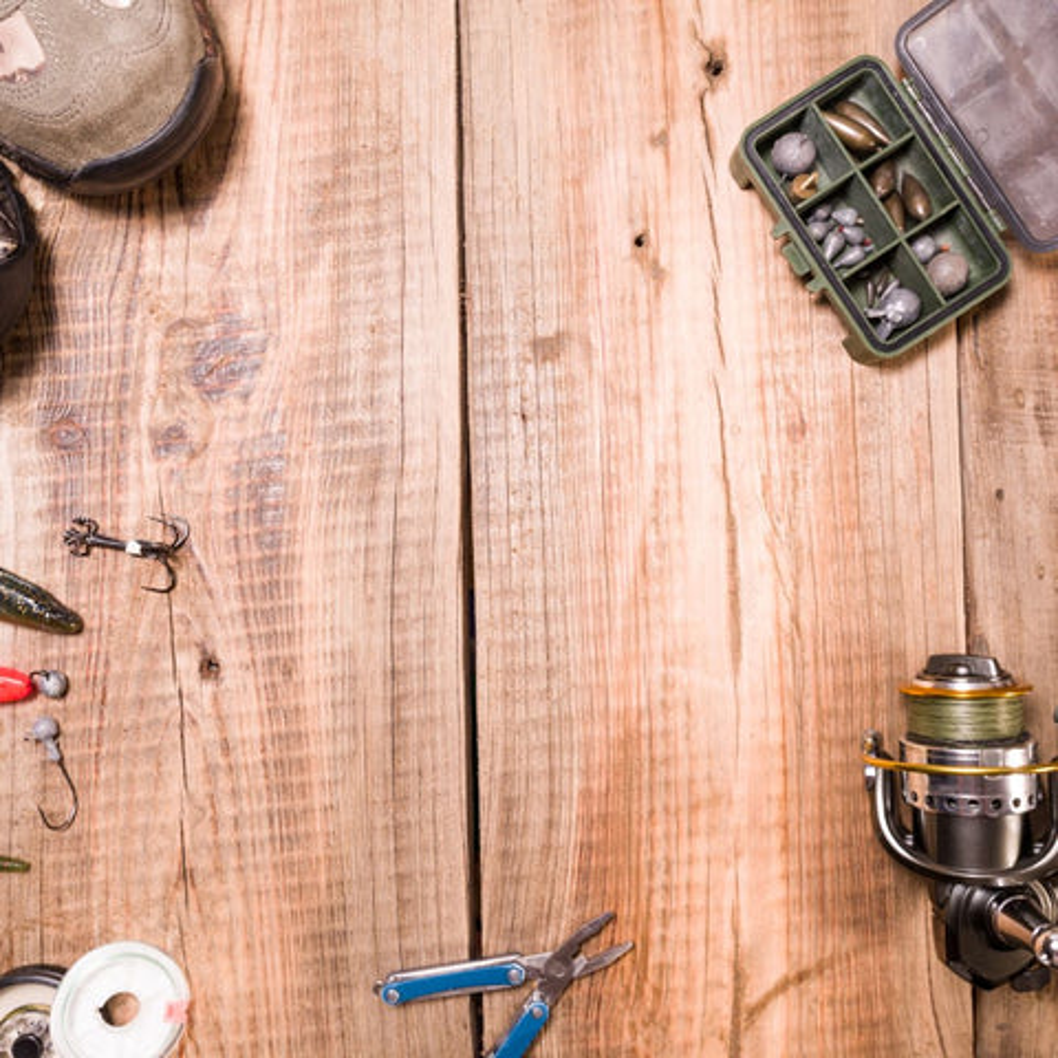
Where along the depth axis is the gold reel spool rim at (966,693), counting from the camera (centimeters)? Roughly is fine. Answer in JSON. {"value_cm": 54}
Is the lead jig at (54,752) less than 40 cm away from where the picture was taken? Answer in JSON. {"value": false}
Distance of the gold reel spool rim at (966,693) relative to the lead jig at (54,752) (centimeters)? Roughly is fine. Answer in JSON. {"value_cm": 33}
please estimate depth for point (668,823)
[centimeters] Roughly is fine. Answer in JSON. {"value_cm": 58}
